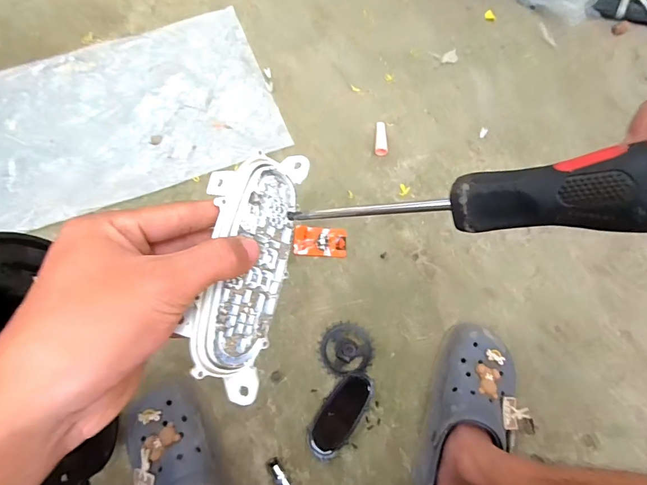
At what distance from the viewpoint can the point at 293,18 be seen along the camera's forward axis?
0.80 metres

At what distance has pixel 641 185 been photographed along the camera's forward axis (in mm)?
126

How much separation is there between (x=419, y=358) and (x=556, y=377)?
0.714 ft

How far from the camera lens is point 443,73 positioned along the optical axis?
0.77 meters

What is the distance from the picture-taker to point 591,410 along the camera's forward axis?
0.58m

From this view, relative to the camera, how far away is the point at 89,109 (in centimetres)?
71.5

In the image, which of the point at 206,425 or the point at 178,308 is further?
the point at 206,425

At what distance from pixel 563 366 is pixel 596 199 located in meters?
0.59

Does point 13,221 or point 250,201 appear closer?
point 250,201

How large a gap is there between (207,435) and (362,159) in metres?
0.52

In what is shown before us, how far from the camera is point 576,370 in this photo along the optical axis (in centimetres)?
59.7

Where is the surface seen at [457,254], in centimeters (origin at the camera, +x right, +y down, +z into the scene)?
(22.9, 1.9, 64.5)

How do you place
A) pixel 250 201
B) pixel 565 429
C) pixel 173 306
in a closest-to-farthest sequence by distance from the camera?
1. pixel 173 306
2. pixel 250 201
3. pixel 565 429

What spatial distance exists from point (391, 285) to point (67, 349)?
0.54 metres

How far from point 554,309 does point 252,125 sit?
2.040ft

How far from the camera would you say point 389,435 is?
0.56 meters

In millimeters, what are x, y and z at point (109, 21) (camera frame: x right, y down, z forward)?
(-447, -462, 784)

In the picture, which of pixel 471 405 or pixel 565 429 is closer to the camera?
pixel 471 405

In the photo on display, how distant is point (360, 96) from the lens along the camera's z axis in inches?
29.51

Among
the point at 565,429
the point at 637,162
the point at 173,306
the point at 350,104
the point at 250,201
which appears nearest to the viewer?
the point at 637,162

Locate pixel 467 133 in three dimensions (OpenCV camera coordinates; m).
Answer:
(0.277, -0.211, 0.729)

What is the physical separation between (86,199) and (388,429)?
2.055 feet

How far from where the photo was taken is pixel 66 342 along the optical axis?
0.14 metres
